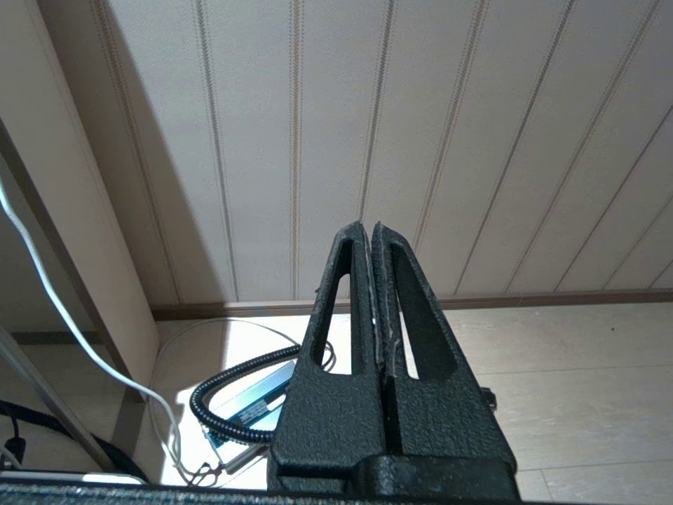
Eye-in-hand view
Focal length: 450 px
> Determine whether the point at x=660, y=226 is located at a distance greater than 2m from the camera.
no
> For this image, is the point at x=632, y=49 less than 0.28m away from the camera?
no
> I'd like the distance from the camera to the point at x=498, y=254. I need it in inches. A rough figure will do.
around 34in
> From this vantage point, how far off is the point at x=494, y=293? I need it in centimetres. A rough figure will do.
around 96cm
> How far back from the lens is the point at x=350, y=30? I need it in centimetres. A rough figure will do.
around 56cm
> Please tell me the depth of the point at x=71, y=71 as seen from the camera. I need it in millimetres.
around 575mm
